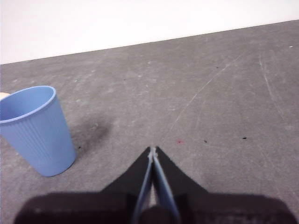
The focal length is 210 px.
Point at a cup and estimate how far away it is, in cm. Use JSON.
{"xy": [35, 131], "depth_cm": 23.2}
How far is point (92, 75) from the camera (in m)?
0.566
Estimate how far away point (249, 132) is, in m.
0.291
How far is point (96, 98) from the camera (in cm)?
45.6
